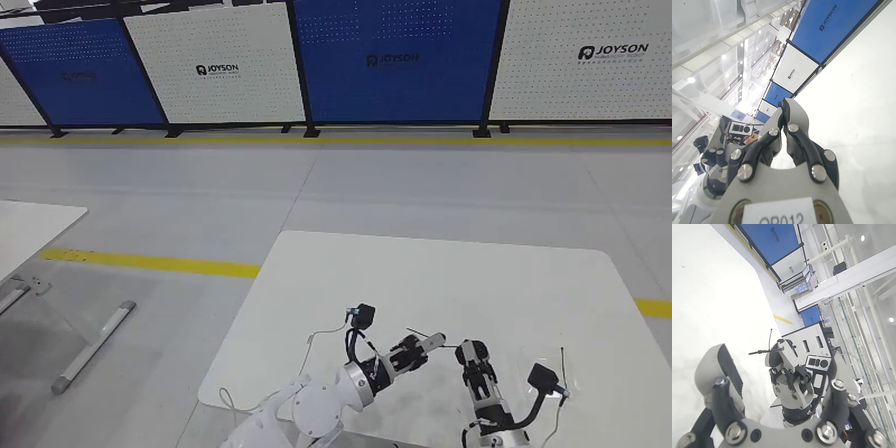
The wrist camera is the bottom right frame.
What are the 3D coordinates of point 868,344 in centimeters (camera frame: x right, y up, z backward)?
(300.2, -32.5, -437.0)

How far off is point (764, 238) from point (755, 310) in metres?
2.173

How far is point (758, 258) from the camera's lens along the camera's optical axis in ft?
7.801

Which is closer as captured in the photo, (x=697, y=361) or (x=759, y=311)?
(x=697, y=361)

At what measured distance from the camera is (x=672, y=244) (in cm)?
24.2

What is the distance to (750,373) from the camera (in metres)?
0.304

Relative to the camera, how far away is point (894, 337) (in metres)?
3.569

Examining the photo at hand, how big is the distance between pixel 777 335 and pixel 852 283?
3528 millimetres

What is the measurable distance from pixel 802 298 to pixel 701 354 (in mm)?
4234

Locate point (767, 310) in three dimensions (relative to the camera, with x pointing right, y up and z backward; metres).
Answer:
(-0.079, 0.119, -0.590)

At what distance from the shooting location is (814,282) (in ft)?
13.652

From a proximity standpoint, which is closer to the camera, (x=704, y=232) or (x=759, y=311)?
(x=704, y=232)

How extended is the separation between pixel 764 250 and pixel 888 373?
16.148 feet

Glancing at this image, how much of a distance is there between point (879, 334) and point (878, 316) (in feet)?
1.889

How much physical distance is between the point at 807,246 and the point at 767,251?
9.358 ft

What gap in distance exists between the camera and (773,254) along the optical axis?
2.471m

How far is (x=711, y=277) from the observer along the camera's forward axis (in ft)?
1.037

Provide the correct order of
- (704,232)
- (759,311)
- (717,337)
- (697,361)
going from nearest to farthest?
(697,361) < (717,337) < (704,232) < (759,311)

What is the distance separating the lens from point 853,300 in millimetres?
4553

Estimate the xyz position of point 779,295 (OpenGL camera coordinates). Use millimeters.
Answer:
(-108, 1006, -3172)

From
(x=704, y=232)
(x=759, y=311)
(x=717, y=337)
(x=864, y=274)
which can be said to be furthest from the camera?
(x=864, y=274)

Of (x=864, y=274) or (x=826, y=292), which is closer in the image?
(x=864, y=274)

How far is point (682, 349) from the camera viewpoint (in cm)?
18.3
